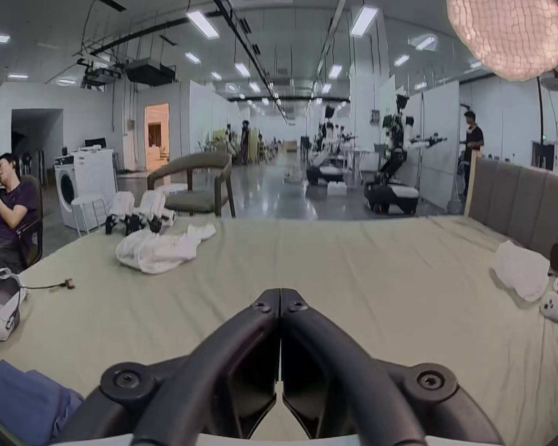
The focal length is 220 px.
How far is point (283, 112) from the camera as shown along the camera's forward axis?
677.7cm

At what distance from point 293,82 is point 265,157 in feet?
10.064

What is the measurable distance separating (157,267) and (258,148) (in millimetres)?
6919

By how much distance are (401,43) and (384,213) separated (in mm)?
6309

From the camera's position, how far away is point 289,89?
22.562 ft

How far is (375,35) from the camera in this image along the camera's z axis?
13.649ft

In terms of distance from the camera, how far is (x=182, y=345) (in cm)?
36.1

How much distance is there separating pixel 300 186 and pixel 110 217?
3643 mm

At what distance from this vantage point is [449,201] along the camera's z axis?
2.307 metres

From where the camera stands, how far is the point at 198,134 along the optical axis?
21.232 ft

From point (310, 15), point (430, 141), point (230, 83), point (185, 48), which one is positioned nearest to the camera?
point (430, 141)

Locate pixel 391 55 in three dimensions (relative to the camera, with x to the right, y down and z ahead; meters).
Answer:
(3.633, -5.173, 4.893)

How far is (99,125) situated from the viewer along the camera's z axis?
16.298 ft

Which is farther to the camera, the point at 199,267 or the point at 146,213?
the point at 146,213

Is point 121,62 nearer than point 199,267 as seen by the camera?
No

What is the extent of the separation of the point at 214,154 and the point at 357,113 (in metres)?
4.902

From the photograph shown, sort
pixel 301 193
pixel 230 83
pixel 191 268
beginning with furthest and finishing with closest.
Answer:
pixel 230 83, pixel 301 193, pixel 191 268

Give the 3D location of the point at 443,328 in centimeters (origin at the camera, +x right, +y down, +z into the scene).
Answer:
(35.8, 24.7, 36.1)

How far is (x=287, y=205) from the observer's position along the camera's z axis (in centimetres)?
307.7

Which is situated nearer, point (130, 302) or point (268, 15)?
point (130, 302)

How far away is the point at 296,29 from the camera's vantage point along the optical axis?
484.0 centimetres

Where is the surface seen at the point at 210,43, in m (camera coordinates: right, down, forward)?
(-2.231, -5.697, 5.132)

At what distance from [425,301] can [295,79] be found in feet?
27.118
